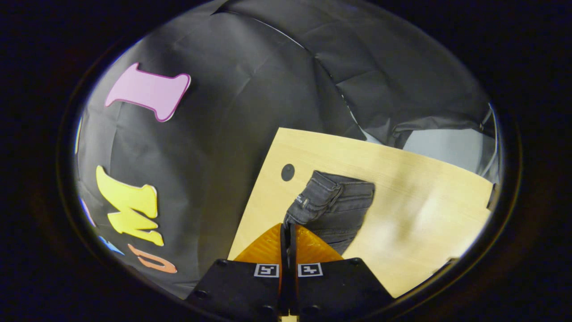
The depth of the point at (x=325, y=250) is 0.086 m.
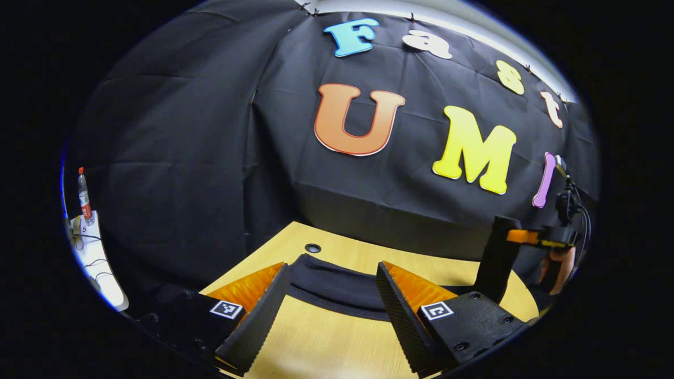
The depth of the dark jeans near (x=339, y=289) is 0.374 m.
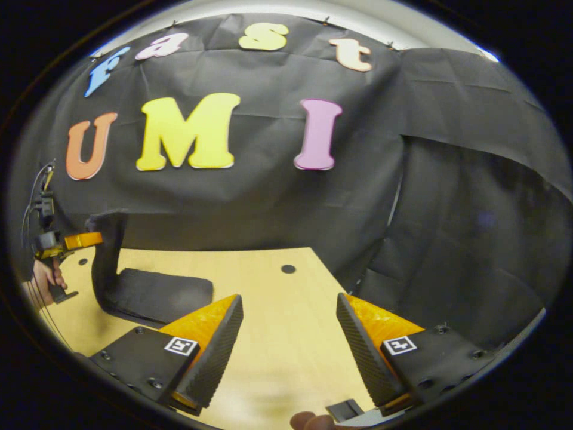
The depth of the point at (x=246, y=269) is 0.634 m.
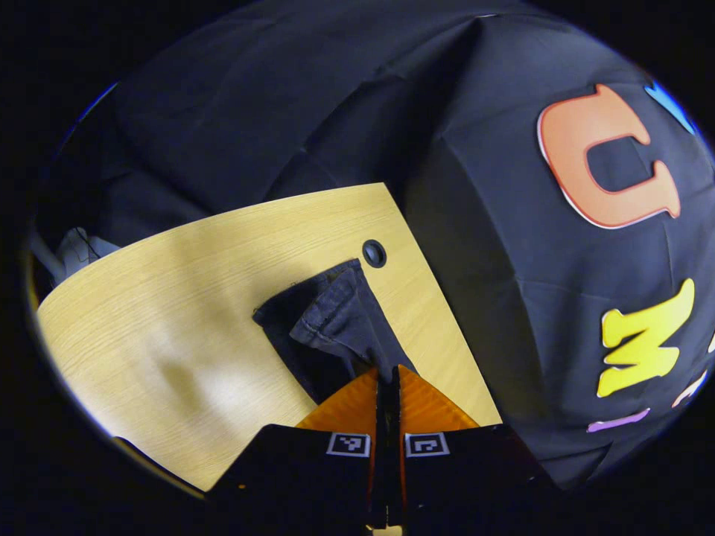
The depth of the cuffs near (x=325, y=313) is 0.166 m.
